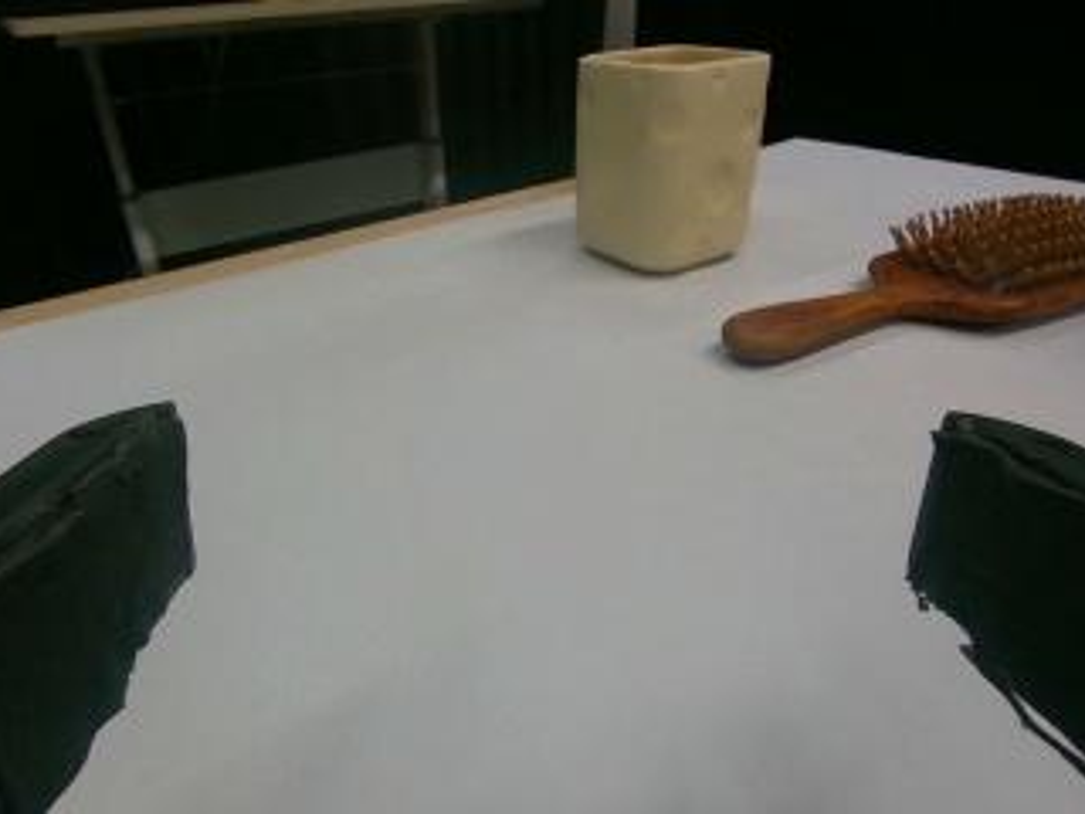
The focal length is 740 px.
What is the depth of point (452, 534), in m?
0.237
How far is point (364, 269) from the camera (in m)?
0.454
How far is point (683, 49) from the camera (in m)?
0.434
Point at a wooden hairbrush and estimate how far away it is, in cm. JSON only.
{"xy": [1012, 259], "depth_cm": 35.0}
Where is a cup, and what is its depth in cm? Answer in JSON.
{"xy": [669, 96], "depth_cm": 36.6}
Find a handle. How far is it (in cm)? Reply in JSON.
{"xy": [778, 330], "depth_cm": 32.1}
